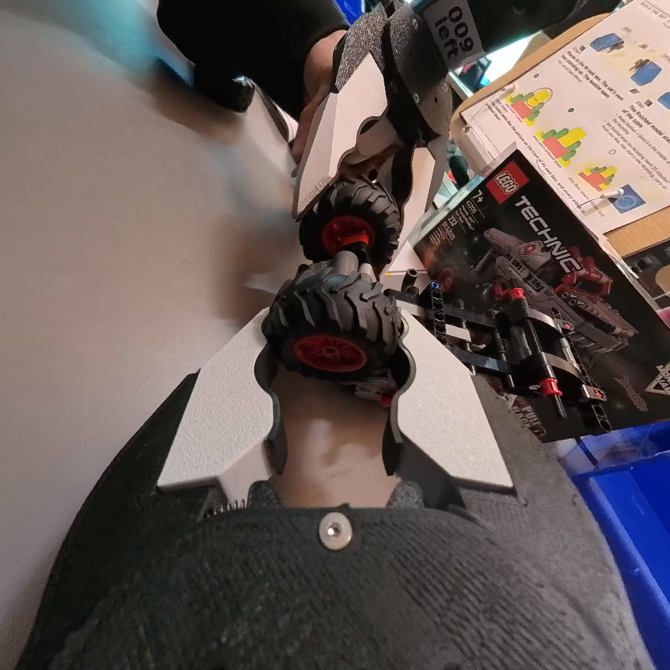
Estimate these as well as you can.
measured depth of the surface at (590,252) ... 9.3 in
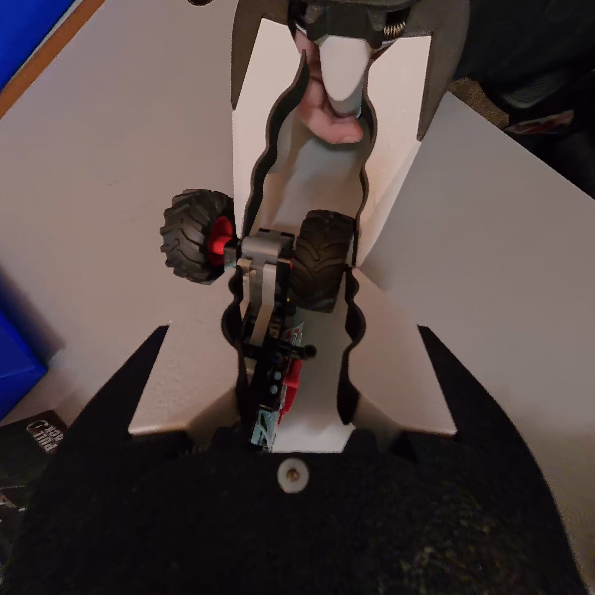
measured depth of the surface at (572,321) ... 7.8 in
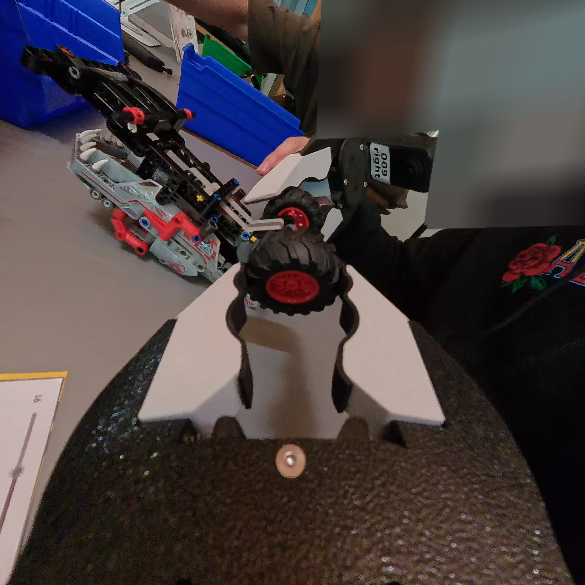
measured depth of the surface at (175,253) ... 7.4 in
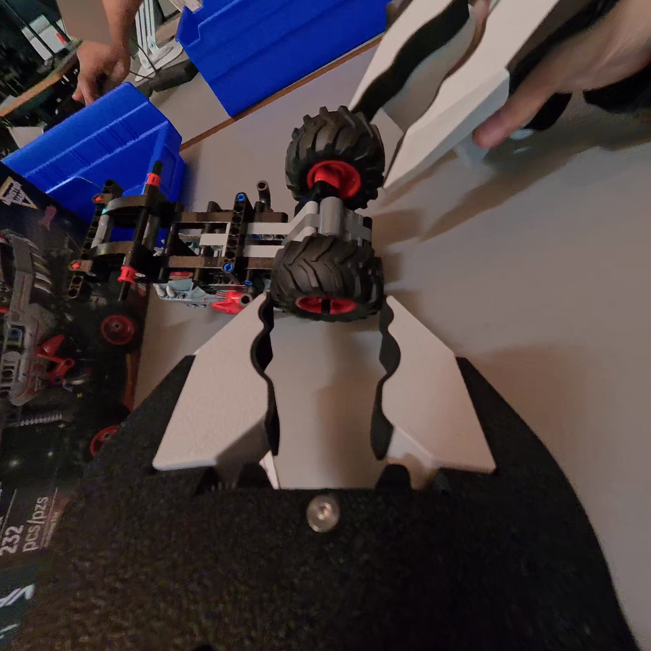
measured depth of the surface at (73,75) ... 88.0 in
